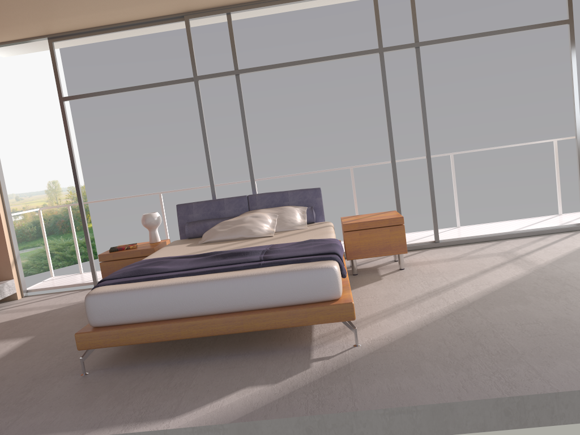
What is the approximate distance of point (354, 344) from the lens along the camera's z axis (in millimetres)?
3431

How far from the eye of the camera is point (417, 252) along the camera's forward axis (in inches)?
234

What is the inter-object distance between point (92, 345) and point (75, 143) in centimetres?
2268

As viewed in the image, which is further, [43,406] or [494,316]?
[494,316]

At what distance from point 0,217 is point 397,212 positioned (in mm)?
4858

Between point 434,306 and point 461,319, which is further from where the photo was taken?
point 434,306

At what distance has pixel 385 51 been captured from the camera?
5.83 m

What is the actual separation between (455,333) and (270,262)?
1356mm

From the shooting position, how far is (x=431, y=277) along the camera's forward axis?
15.8 feet

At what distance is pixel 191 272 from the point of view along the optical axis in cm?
369

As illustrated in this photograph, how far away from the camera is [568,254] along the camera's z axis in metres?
4.97

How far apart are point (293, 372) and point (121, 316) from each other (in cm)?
130

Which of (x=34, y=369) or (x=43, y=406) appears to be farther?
(x=34, y=369)

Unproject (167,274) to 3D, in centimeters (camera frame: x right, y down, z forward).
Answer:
(-91, 43, 371)

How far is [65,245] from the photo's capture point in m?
23.5

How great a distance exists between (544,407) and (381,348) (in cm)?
105

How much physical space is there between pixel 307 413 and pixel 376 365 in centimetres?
65

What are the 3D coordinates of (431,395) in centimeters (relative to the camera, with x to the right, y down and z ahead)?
(74, 93, 262)

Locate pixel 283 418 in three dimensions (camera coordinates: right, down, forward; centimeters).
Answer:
(-3, 104, 259)

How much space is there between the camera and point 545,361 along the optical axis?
9.27 feet

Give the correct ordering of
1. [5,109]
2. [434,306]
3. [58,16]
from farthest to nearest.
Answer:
[5,109], [58,16], [434,306]

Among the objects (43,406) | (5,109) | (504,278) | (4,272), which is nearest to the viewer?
(43,406)

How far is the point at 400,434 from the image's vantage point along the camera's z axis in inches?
101
